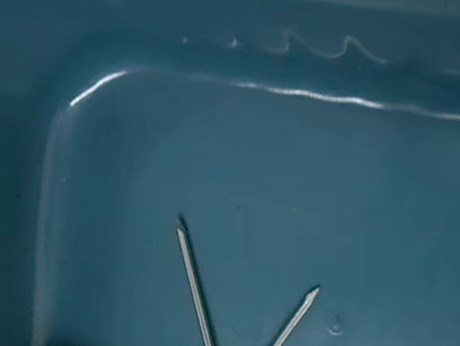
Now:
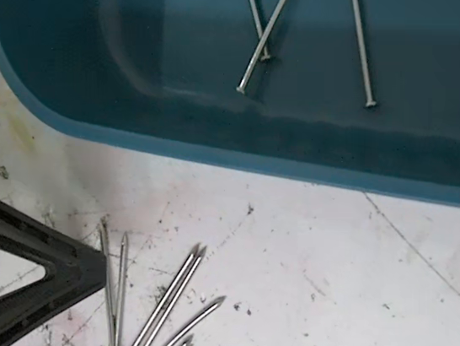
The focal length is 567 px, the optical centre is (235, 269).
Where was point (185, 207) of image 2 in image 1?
out of view
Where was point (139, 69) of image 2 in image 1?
out of view
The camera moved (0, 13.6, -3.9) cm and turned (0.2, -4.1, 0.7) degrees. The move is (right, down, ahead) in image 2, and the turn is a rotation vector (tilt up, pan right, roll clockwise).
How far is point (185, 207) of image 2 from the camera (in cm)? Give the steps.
Same point in image 1: out of view, so can't triangulate
Depth ≈ 26.7 cm
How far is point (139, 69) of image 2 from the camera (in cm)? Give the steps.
Same point in image 1: out of view, so can't triangulate
Depth ≈ 25.5 cm
